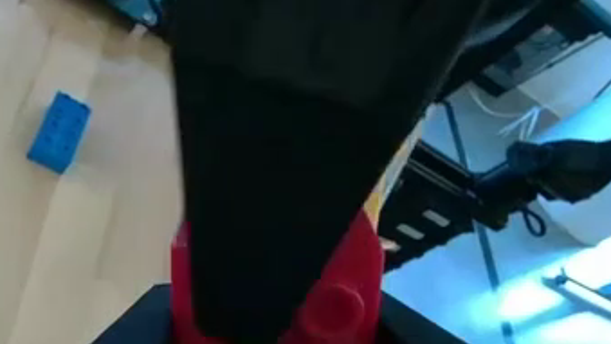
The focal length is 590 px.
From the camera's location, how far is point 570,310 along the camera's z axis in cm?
362.1

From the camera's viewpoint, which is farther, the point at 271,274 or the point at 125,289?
the point at 125,289

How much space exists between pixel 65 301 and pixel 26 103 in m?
0.177

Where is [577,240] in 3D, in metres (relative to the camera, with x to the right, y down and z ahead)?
(1.719, 0.448, 4.037)

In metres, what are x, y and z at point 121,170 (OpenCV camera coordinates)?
(-0.161, -0.002, 0.496)

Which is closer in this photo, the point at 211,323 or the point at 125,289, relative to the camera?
the point at 211,323

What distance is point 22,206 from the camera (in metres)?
0.409

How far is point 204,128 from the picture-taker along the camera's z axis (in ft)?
0.215

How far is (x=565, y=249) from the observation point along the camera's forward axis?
13.197 feet

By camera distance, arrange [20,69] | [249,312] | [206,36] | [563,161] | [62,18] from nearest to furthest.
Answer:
1. [206,36]
2. [249,312]
3. [20,69]
4. [62,18]
5. [563,161]

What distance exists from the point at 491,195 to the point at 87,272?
27.36 inches

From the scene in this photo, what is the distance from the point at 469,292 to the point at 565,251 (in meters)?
1.204

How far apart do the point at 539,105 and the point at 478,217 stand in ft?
12.301

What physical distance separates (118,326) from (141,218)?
42.0 centimetres

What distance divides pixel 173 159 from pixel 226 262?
0.487 meters

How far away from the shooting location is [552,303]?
3542mm

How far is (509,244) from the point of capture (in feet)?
11.855

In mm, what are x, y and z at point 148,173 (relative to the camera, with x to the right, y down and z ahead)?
(-142, 1, 516)

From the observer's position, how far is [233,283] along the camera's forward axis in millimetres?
79

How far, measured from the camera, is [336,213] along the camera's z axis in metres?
0.075

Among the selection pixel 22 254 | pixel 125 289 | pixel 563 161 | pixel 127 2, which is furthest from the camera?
pixel 563 161

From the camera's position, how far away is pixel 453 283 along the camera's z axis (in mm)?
3093
